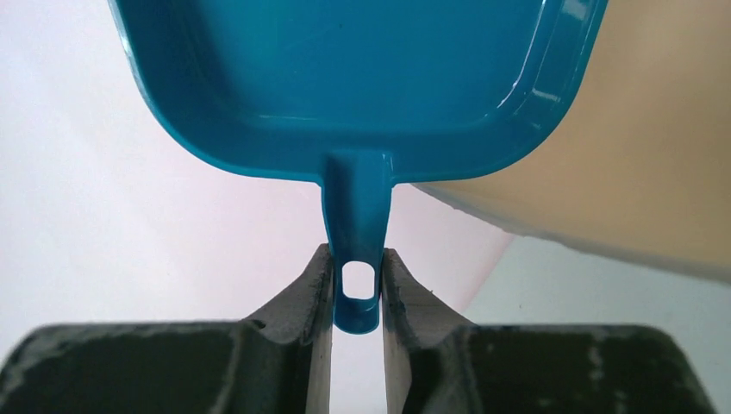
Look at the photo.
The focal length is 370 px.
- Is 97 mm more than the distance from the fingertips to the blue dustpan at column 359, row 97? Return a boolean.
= True
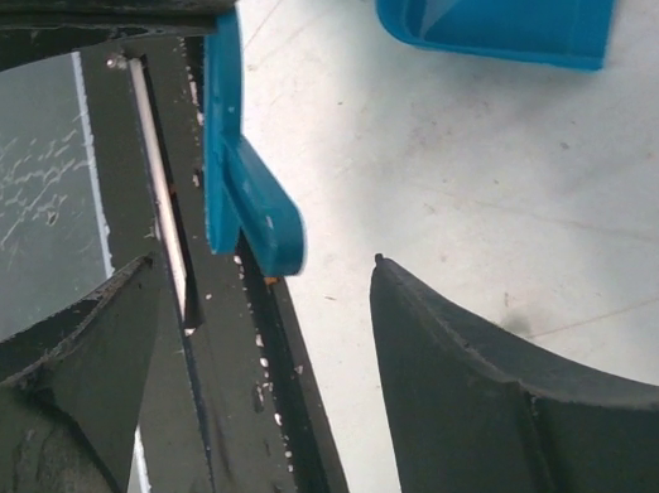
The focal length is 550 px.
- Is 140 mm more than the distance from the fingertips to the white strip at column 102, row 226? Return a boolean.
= False
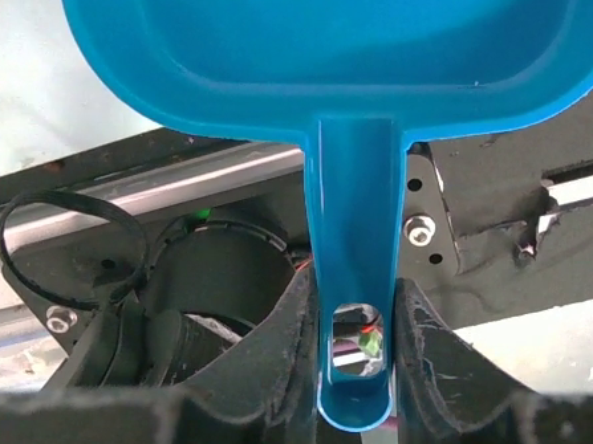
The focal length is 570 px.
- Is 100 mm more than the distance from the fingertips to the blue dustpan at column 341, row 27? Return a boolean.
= True
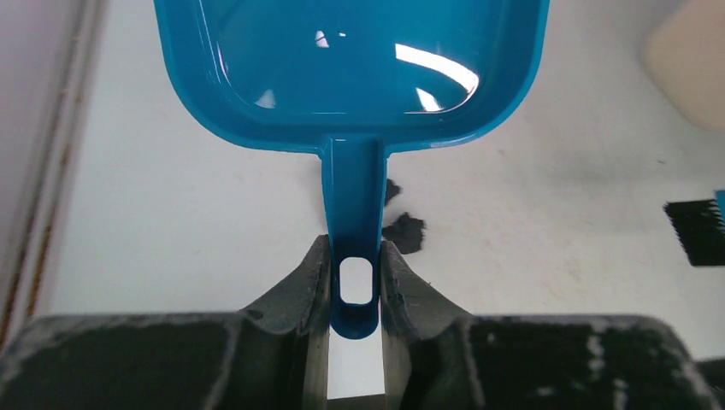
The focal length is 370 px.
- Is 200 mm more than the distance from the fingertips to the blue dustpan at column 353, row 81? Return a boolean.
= True
